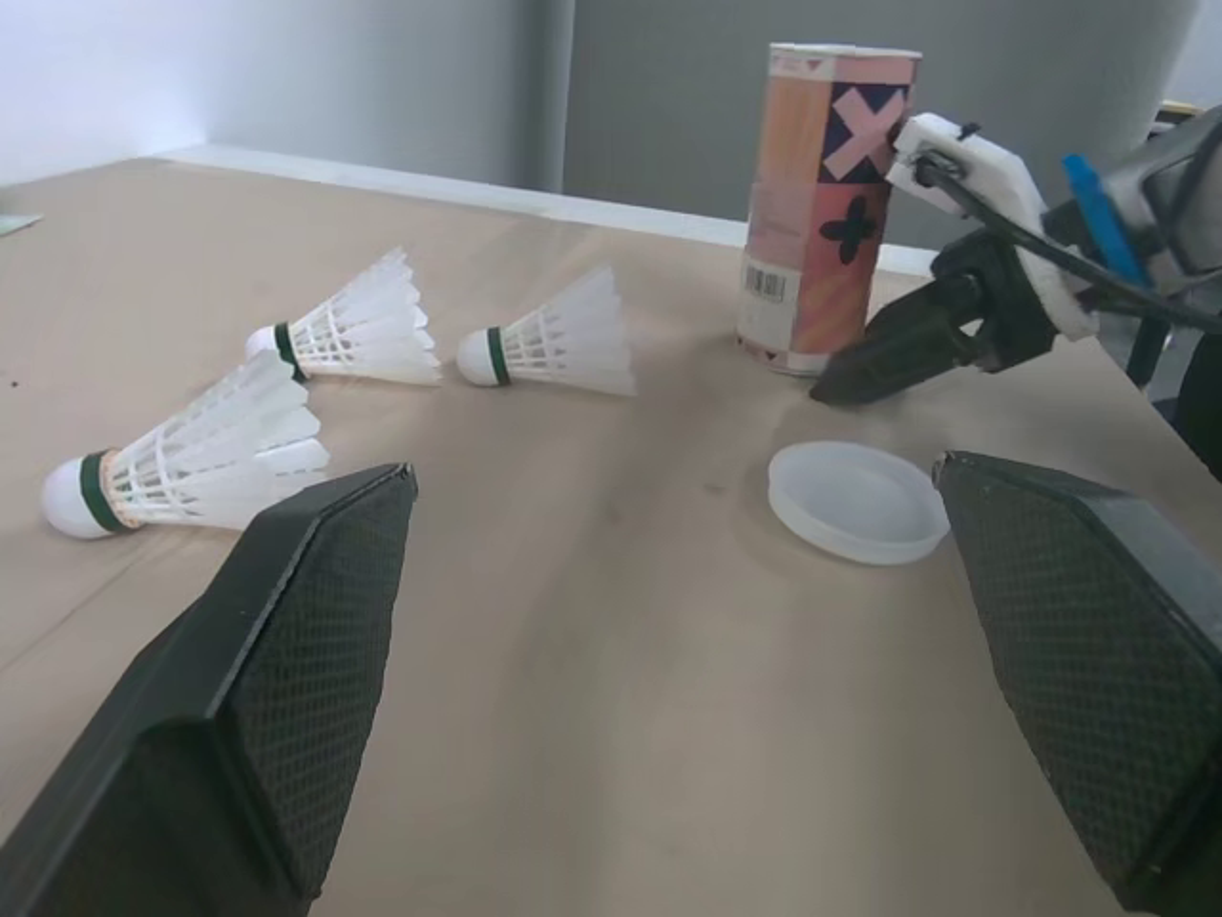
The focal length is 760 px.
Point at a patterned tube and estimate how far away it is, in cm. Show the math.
Pixel: (827, 201)
Edge pixels: (802, 375), (846, 47)
Span in the image = sqrt((846 - 802)^2 + (375 - 47)^2) = 331 px
Physical span ≈ 15.0 cm
Depth = focal length * physical span / span in the image = 760 * 15.0 / 331 = 34.4 cm
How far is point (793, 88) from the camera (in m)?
0.342
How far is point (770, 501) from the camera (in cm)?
28.7
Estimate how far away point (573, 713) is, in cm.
20.2
